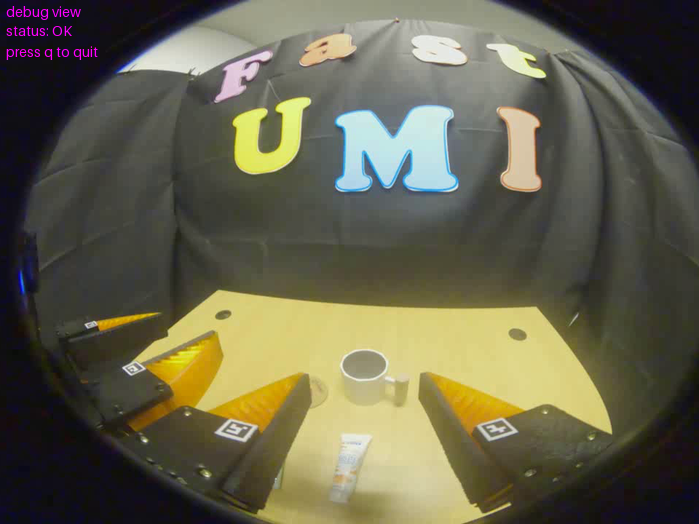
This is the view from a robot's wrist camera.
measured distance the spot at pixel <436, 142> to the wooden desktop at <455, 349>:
622 mm.
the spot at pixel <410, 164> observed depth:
582 mm.
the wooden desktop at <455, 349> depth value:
471 mm.
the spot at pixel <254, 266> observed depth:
793 mm.
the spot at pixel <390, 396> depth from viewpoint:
368 mm.
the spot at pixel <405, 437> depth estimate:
271 mm.
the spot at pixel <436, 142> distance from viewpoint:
540 mm.
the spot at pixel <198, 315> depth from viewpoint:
621 mm.
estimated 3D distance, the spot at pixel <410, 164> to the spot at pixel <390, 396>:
640 mm.
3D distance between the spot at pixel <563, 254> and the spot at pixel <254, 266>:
1101 mm.
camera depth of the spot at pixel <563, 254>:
549 mm.
